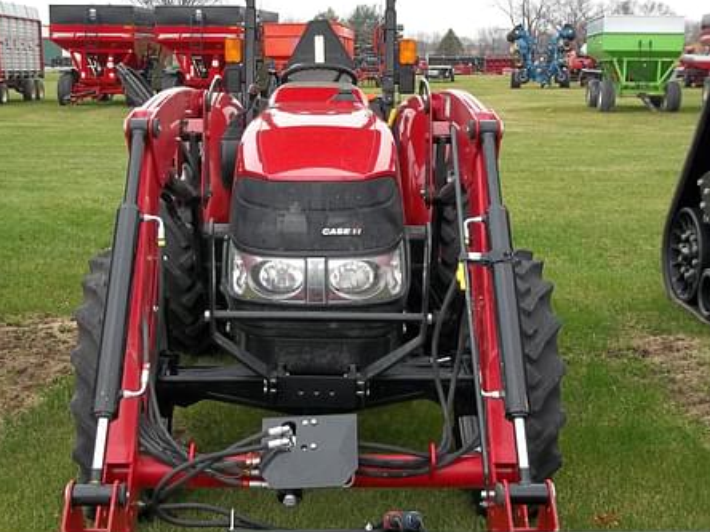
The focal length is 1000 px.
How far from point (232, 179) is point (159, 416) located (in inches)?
42.3

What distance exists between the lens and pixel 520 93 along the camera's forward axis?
33.6 metres

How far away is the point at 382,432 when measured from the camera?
13.6ft

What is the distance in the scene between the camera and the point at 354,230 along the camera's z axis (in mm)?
3205

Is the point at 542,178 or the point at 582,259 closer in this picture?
the point at 582,259

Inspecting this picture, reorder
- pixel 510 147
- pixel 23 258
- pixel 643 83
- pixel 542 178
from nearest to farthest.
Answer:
1. pixel 23 258
2. pixel 542 178
3. pixel 510 147
4. pixel 643 83

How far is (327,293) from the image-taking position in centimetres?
318

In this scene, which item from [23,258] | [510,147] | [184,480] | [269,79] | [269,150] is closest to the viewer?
[184,480]

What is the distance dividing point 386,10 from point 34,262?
3.72 meters

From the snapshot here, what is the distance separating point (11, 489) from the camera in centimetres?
361

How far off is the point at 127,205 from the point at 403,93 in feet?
6.60

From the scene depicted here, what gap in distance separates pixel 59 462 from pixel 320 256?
4.75ft

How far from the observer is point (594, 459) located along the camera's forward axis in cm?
395

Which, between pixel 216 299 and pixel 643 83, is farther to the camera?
pixel 643 83

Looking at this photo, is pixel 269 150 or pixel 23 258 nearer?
pixel 269 150

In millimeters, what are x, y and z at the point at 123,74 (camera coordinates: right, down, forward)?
(-1899, -1577, 8179)

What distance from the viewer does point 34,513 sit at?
11.2 feet

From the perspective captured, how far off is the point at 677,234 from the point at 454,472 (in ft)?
12.7

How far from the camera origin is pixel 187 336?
13.2 feet

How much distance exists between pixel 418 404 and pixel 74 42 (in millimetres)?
21494

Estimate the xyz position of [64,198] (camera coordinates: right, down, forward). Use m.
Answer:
(-2.94, -0.68, 10.08)

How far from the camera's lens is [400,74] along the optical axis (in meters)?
4.74

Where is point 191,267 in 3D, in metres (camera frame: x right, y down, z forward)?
(-0.64, 0.01, 3.91)
